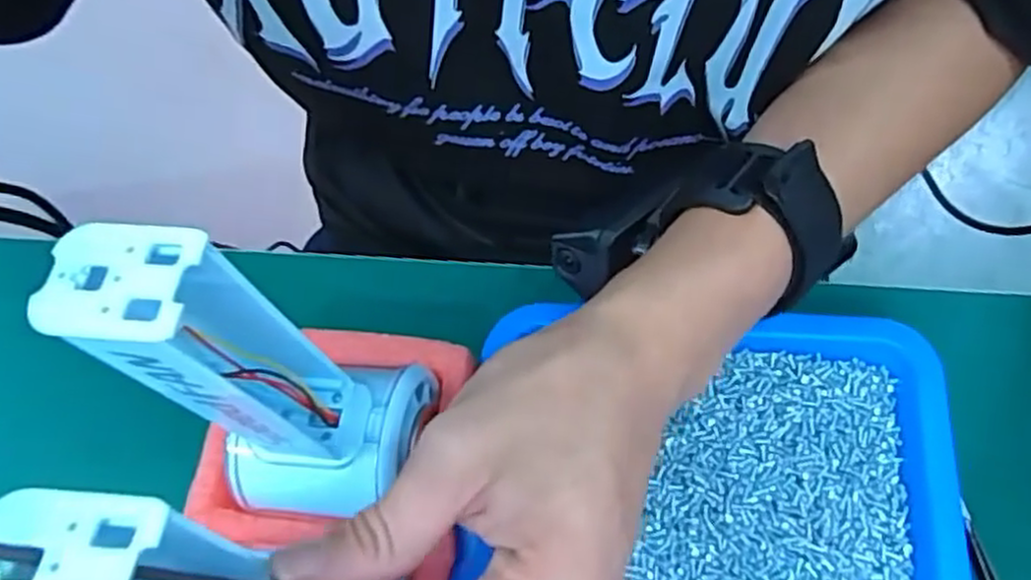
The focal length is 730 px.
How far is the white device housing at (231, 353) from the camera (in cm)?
20.6
